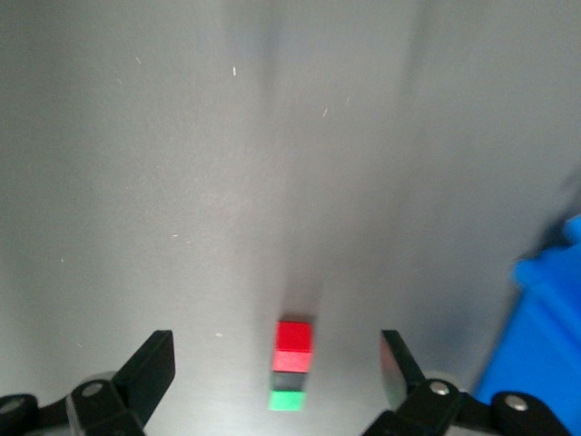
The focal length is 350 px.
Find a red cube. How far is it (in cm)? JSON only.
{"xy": [293, 344], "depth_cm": 34.2}
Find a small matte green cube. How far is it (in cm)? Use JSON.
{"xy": [283, 400], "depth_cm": 36.8}
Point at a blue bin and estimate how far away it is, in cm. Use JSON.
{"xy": [536, 361], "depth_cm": 33.6}
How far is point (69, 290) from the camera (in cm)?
32.6
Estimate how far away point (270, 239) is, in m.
0.31
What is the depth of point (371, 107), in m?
0.26
